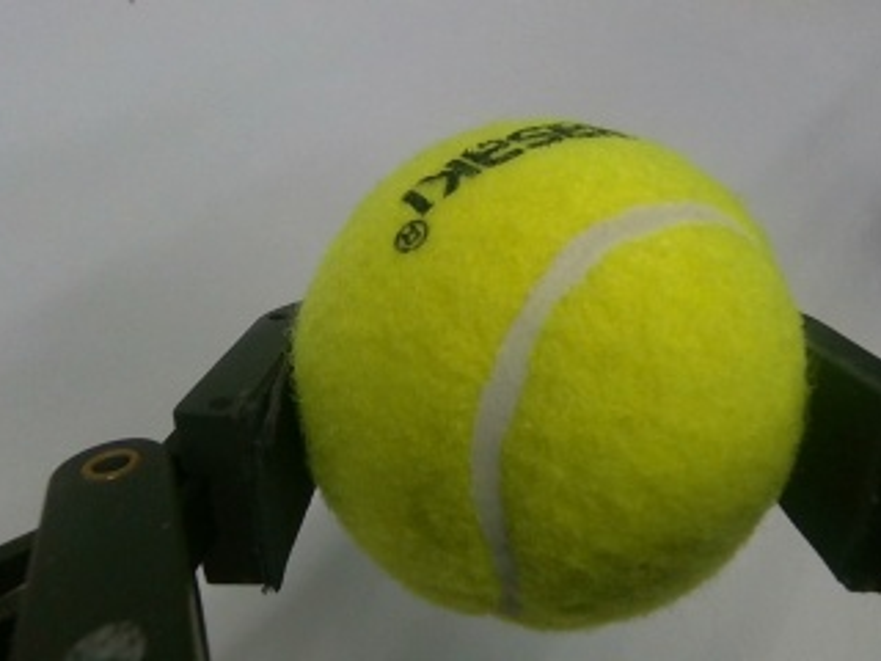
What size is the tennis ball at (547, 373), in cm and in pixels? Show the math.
Real size ≈ 5.9 cm
Edges: (346, 223), (752, 527)
Size in the image = √((752 − 346)² + (527 − 223)²) = 507 px
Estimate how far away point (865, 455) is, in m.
0.075
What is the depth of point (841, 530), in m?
0.079
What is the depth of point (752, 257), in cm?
6.8
